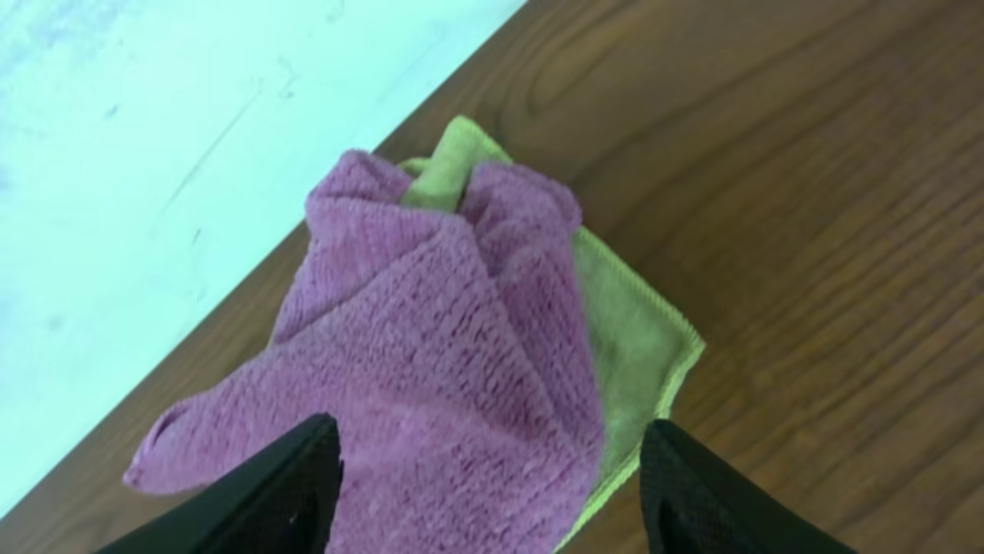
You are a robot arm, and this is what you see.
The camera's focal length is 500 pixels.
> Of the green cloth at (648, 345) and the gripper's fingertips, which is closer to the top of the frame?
the green cloth at (648, 345)
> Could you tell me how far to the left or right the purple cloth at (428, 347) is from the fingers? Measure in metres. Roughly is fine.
left by 0.02 metres
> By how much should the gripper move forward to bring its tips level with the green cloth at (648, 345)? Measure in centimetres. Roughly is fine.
8 centimetres
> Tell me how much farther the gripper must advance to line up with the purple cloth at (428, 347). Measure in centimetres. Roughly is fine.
6 centimetres
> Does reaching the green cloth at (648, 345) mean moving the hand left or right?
right
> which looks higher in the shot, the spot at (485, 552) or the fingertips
the fingertips
